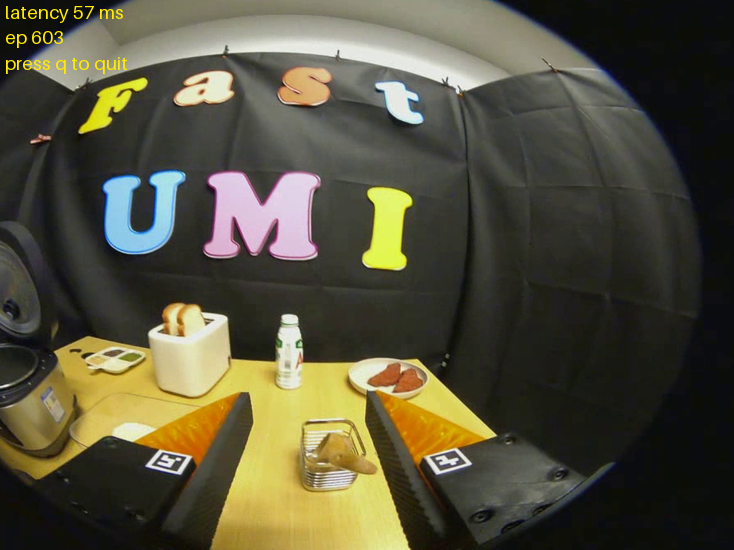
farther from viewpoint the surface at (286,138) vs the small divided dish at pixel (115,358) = The surface at (286,138)
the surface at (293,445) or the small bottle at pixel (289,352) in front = The surface at (293,445)
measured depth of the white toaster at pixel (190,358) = 41.6 centimetres
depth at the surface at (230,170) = 70.6 centimetres
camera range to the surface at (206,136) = 66.0 centimetres
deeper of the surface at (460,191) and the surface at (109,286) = The surface at (460,191)
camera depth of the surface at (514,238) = 85.1 centimetres
